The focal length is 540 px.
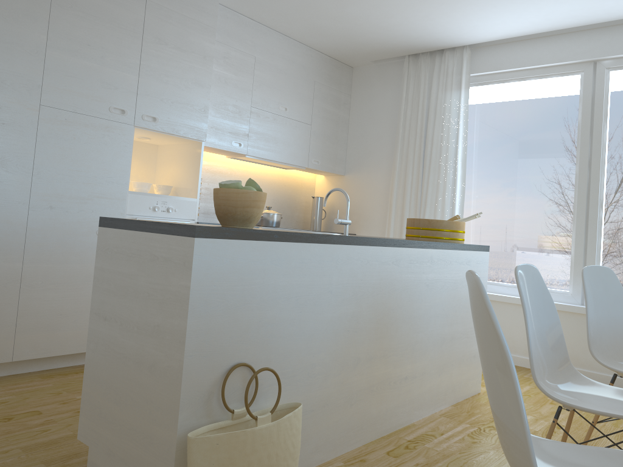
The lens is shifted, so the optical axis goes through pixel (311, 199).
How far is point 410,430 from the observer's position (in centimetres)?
270

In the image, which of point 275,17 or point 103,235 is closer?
point 103,235

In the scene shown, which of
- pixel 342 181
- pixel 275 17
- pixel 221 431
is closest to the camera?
pixel 221 431

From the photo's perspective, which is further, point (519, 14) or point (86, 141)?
point (519, 14)

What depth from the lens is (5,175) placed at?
9.65ft

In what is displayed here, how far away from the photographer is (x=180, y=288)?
68.0 inches

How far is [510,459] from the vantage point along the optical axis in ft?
3.73

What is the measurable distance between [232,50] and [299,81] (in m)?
0.83

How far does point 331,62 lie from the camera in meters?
5.43

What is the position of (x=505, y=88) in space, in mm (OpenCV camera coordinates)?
(1702, -973, 4714)

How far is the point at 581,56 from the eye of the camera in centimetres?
425

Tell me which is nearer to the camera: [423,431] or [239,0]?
[423,431]

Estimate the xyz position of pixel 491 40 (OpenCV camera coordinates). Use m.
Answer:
(1.54, -1.37, 4.63)

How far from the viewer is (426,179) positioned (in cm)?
492

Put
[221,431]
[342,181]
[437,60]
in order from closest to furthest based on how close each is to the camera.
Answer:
1. [221,431]
2. [437,60]
3. [342,181]

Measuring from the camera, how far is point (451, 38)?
4.66m

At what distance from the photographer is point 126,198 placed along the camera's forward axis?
350cm

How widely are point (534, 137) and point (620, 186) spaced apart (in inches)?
30.3

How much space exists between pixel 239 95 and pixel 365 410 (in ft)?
9.38

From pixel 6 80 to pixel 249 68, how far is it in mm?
2051

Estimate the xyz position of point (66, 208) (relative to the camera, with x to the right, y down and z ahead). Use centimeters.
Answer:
(-146, 6, 320)

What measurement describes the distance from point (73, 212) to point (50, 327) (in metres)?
0.68

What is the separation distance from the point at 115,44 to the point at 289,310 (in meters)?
2.28
